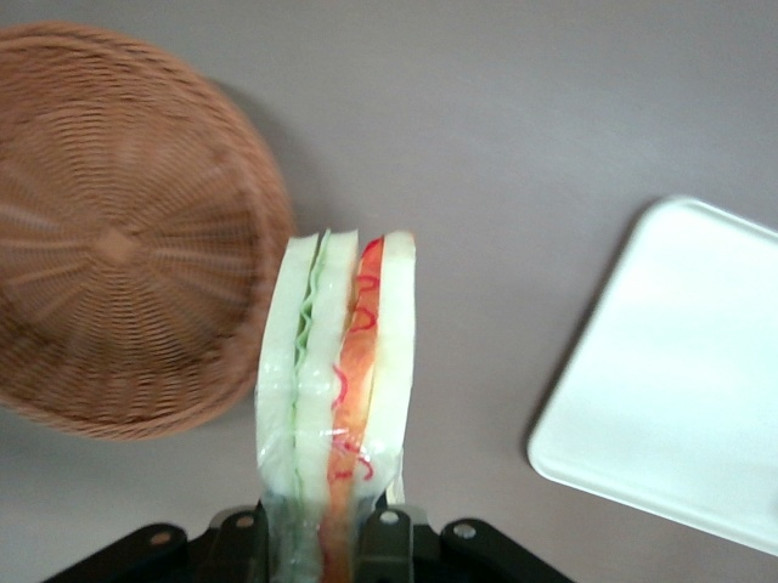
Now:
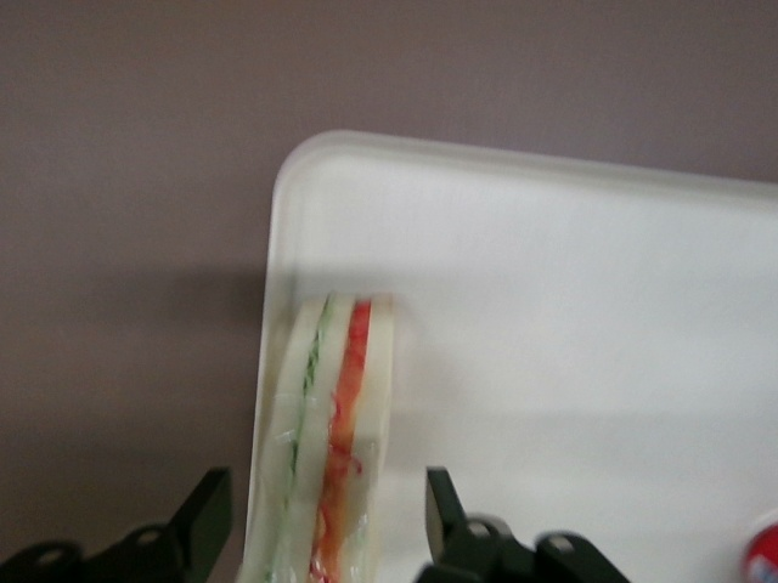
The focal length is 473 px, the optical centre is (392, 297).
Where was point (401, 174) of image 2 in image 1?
[715, 233]
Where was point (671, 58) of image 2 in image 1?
out of view
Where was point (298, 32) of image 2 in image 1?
[688, 129]
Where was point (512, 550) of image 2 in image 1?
on the gripper
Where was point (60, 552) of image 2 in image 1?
on the gripper
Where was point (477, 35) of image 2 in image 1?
out of view
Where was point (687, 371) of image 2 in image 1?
out of view
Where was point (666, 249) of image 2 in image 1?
out of view
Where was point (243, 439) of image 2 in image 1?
[558, 369]
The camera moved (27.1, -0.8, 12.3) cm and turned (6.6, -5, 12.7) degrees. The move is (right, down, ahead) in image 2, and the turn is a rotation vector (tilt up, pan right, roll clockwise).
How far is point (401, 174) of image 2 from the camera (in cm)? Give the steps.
Match in image 1: (715, 233)
Lens distortion: small
With the camera's turn undone = (715, 233) rotated by (-6.6, 5, -12.7) degrees = (755, 208)
Disparity in x = 755 − 401 = 354 px
Pixels from centre = 755 − 392 = 363 px
Depth = (focal length × move right − pixels from centre × move ahead) ÷ disparity = (473 × 27.1 − 363 × 12.3) ÷ 354 = (12818.3 − 4464.9) ÷ 354 = 8353.4 ÷ 354 = 23.6 cm
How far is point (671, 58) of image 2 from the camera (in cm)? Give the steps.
Match in image 1: out of view, so can't triangulate
Depth ≈ 22.4 cm
